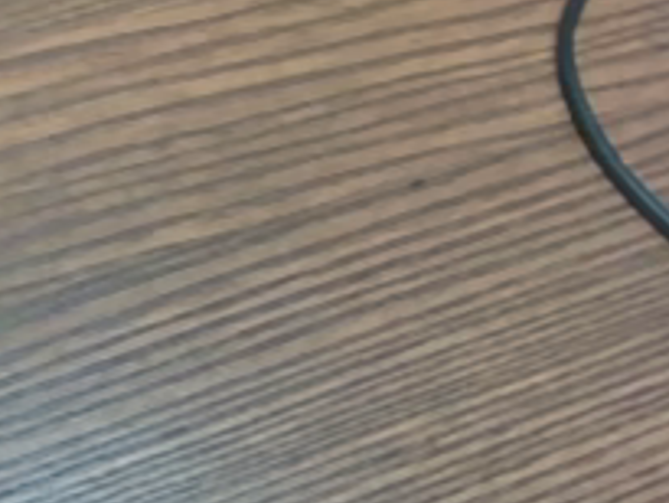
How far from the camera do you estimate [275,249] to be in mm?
232

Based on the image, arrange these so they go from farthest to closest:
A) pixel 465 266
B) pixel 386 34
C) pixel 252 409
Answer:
pixel 386 34 → pixel 465 266 → pixel 252 409

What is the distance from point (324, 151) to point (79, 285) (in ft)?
0.218

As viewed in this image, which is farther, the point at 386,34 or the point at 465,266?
the point at 386,34

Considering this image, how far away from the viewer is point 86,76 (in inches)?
10.06

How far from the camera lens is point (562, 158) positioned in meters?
0.258

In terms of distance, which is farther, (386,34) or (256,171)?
(386,34)

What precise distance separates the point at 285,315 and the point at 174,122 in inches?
2.31

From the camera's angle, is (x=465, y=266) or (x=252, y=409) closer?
(x=252, y=409)

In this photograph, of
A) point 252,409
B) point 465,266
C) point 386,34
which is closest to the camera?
point 252,409

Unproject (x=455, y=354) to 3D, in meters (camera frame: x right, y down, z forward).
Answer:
(0.024, 0.021, 0.222)

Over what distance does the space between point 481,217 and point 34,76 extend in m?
0.111

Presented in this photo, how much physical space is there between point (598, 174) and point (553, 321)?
4.4cm

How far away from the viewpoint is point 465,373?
22.0cm

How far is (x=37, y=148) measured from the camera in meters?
0.240

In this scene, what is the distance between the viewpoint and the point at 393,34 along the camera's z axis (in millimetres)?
277

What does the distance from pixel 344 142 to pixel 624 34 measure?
3.23 inches

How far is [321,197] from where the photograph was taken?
0.795 ft

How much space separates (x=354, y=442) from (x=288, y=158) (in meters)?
0.073

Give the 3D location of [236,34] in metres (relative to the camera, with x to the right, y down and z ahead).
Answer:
(-0.025, -0.054, 0.270)

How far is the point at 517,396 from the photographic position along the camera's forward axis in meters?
0.218

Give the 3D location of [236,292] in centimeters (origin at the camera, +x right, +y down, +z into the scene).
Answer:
(-2.1, 0.9, 22.4)

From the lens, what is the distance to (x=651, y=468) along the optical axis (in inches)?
8.37
